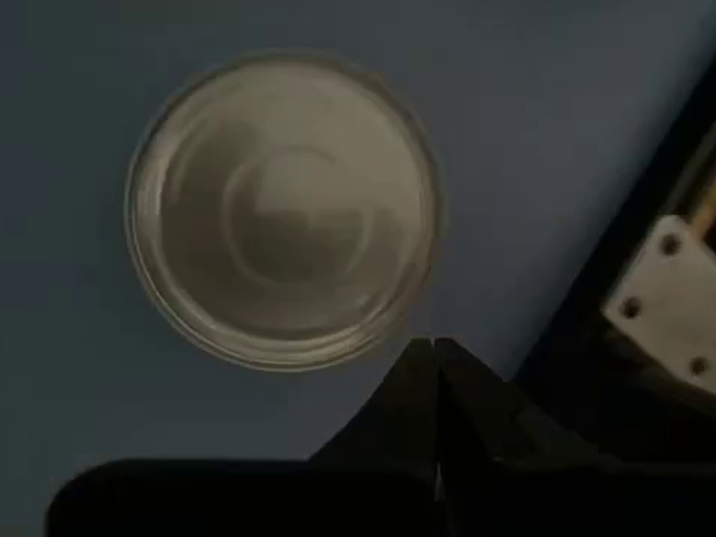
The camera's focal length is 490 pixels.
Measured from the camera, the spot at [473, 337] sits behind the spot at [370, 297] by 4.2 cm.
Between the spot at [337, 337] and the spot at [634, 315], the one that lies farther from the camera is the spot at [634, 315].
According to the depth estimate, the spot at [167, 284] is 13.6 cm from the camera.
